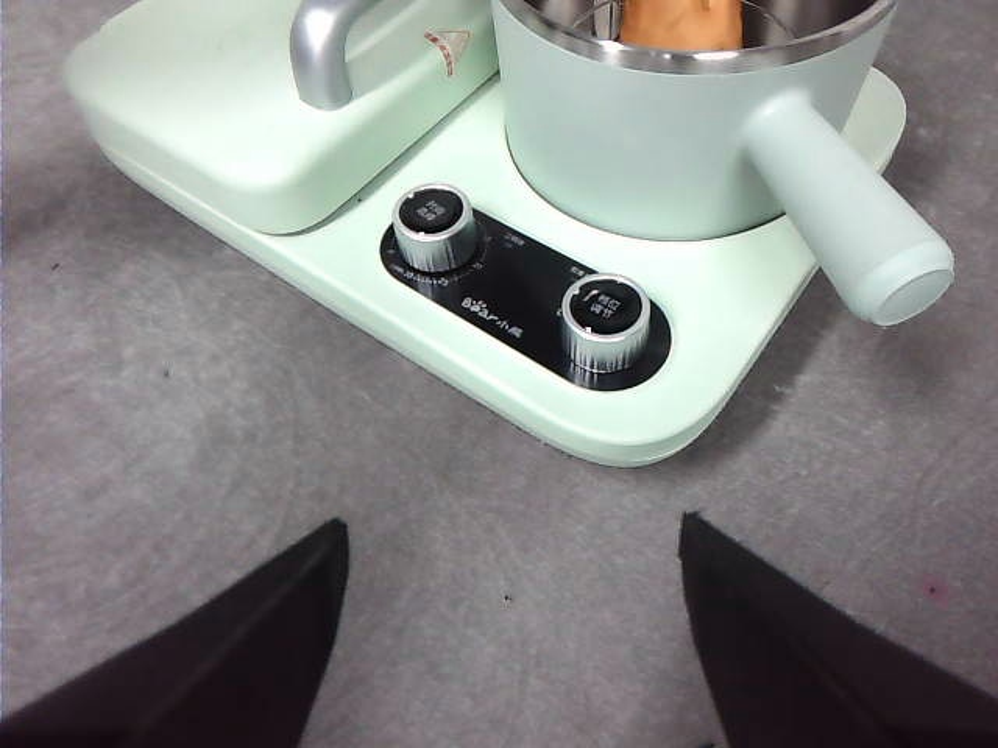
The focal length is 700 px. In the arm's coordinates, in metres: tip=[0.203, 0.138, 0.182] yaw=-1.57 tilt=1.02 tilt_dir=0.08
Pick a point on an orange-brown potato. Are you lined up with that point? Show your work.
Orange-brown potato: pixel (682, 24)
Spot straight below the gripper: (561, 726)
Gap right in the picture ≈ 0.069 m
Gap up in the picture ≈ 0.266 m
Picture right, in the arm's axes = (cos(yaw), sin(yaw)) = (cos(-1.57), sin(-1.57)) = (0.001, -1.000)
Picture up, in the arm's axes = (-sin(yaw), cos(yaw)) = (1.000, 0.001)
Move = gap right × picture right + gap up × picture up = 0.069 × (0.001, -1.000) + 0.266 × (1.000, 0.001) = (0.266, -0.069) m
New position = tip + move = (0.203, 0.138) + (0.266, -0.069) = (0.469, 0.069) m
Distance to move = √(0.266² + (-0.069)²) = 0.275 m
Lined up (within 0.02 m)? 0.275 ≥ 0.02, so no
